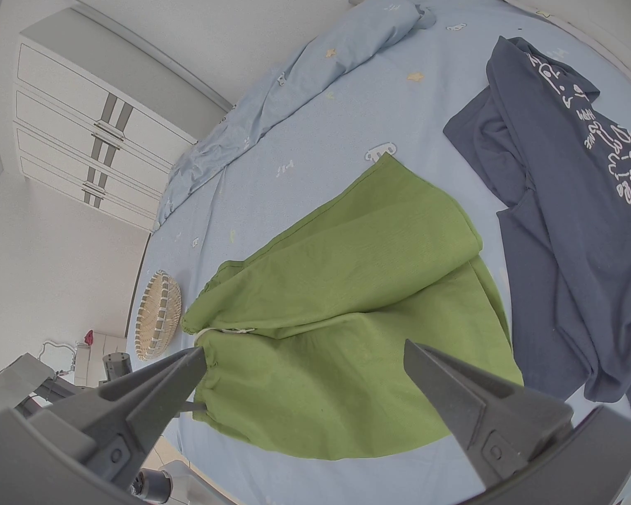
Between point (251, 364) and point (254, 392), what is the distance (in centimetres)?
4.5

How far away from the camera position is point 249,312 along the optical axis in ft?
0.965

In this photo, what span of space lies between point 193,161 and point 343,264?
0.921 m

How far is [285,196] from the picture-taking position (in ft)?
1.384

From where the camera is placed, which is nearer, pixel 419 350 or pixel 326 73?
pixel 419 350

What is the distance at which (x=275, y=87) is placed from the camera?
55.3cm

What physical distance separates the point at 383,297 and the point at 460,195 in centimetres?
15.7

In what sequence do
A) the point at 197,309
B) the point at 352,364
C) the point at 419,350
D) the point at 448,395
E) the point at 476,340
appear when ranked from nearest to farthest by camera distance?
the point at 448,395
the point at 419,350
the point at 476,340
the point at 352,364
the point at 197,309

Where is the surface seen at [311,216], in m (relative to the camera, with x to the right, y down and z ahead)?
(-0.006, -0.060, 0.349)

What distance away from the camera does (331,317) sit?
0.223 m

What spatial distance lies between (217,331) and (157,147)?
1454mm

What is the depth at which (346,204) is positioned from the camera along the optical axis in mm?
315

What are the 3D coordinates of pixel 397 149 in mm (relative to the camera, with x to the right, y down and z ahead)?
(128, -157, 298)

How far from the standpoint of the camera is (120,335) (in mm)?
2197

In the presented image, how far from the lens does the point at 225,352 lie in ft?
1.059

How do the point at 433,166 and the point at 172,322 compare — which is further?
the point at 172,322

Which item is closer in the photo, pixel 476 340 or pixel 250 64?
pixel 476 340

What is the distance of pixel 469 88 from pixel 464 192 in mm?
203

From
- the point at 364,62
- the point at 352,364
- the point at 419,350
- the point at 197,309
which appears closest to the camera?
the point at 419,350

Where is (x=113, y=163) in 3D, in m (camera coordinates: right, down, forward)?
(-1.530, -0.671, 1.127)

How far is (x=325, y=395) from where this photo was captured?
0.206 m

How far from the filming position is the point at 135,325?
1.812 feet

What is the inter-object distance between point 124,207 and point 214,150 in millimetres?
1736
